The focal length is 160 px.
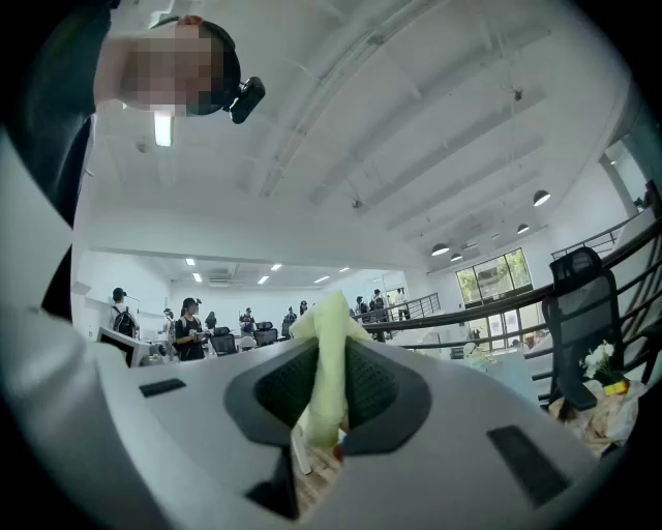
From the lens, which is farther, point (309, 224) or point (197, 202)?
point (309, 224)

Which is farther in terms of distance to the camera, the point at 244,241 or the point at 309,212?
the point at 309,212

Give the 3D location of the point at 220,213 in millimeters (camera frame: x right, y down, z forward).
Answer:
(-1886, -727, 2227)

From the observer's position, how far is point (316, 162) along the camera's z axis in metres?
2.579

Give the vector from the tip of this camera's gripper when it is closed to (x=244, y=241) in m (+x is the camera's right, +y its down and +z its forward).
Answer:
(-1.456, -0.306, 2.253)

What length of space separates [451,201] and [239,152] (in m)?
5.634

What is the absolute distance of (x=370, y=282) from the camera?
19.607 ft

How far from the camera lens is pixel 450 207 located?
434.9cm

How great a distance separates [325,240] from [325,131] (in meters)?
2.177

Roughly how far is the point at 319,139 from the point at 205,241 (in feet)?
7.896

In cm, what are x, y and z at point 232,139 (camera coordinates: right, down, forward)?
(-147.1, -172.2, 169.7)

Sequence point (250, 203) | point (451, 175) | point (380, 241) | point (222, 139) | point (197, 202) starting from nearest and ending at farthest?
point (222, 139)
point (197, 202)
point (250, 203)
point (451, 175)
point (380, 241)

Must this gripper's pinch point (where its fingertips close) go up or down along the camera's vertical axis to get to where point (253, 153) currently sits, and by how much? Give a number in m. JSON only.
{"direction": "up", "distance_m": 1.687}

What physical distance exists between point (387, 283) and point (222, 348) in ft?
18.467

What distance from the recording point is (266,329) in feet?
9.541

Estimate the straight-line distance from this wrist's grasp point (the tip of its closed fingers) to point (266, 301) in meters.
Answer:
6.470

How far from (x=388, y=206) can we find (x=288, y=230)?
119.09 inches

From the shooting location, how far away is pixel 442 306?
6.441m

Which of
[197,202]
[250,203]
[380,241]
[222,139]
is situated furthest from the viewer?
[380,241]

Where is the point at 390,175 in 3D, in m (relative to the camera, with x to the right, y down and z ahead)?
(1.346, -1.905, 3.255)

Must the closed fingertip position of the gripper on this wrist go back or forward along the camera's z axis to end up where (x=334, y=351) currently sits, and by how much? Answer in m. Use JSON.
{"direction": "back", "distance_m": 0.020}

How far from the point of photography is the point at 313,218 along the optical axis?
11.529 feet

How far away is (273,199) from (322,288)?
14.525ft

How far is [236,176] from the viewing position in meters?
2.345

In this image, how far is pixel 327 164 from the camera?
8.809 ft

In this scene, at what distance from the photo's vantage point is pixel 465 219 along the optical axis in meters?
4.837
